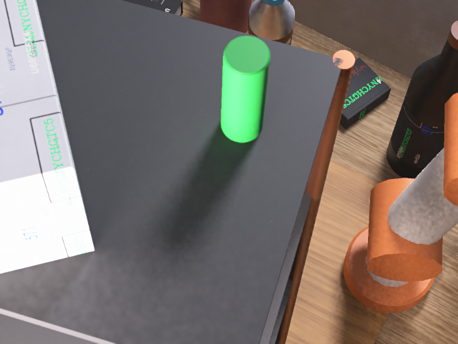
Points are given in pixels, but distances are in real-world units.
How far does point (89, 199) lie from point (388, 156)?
0.879 m

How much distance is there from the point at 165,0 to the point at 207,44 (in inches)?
34.71

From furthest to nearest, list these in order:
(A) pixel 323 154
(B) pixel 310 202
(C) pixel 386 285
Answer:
(C) pixel 386 285 → (B) pixel 310 202 → (A) pixel 323 154

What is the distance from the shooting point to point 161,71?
0.596 metres

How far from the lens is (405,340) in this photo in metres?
1.282

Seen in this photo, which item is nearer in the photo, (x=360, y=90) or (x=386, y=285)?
(x=386, y=285)

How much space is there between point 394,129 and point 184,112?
2.601 feet

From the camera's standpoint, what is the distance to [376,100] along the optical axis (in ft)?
4.617

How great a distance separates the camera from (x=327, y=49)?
57.92 inches

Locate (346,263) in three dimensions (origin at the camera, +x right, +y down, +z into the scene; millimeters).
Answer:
(148, 115, 1291)

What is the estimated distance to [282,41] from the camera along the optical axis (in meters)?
1.368

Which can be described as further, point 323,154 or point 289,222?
point 323,154

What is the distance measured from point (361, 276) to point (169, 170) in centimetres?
74.9

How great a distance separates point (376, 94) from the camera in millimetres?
1407

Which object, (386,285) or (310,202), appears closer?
(310,202)

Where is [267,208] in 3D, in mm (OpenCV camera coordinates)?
(21, 20, 558)

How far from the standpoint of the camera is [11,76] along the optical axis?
477 millimetres

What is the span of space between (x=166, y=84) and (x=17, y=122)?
0.142m

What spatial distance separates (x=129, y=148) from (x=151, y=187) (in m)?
0.027

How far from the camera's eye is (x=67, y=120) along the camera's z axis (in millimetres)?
580

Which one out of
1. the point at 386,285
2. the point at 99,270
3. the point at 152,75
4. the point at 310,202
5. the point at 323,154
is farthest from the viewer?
the point at 386,285

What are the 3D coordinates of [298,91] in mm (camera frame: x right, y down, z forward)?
(40, -47, 592)

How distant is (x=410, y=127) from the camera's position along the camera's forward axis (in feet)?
4.186
